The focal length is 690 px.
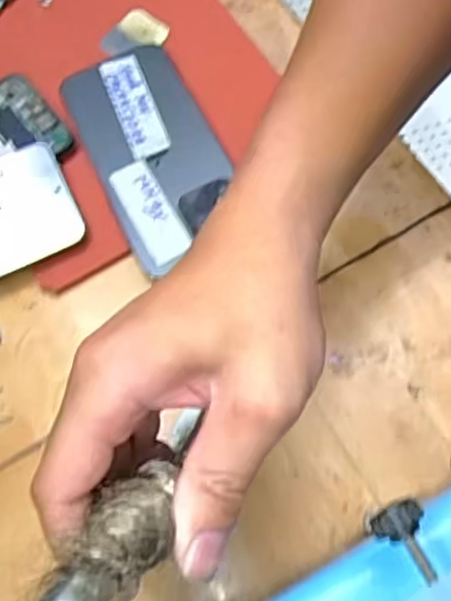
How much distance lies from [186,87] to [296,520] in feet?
0.889

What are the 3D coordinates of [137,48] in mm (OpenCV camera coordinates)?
(-59, -169, 446)

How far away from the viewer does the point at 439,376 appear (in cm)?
38.4

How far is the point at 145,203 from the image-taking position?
0.410m

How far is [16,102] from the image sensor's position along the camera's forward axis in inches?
16.91

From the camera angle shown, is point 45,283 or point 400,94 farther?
point 45,283

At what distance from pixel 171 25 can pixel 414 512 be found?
351 millimetres

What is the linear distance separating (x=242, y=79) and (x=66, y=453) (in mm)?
306

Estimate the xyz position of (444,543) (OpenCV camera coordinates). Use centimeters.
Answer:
(8.5, 9.3, 28.3)

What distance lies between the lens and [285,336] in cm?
23.4

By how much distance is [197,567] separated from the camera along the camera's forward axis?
233mm

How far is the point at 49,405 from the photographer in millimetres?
389

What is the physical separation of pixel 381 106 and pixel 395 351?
16.3 centimetres

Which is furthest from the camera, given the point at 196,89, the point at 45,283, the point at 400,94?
the point at 196,89

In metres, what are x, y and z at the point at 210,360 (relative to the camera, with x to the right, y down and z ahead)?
(-0.005, 0.020, 0.233)

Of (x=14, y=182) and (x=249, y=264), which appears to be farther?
(x=14, y=182)

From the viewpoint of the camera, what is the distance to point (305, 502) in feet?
1.204

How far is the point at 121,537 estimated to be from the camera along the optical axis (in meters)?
0.224

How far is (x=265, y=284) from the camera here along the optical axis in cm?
24.0

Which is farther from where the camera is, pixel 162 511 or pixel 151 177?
pixel 151 177

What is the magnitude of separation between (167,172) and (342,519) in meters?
0.217

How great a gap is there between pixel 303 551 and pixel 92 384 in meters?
0.185

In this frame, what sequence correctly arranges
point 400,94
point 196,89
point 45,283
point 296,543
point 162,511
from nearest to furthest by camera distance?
point 162,511 → point 400,94 → point 296,543 → point 45,283 → point 196,89
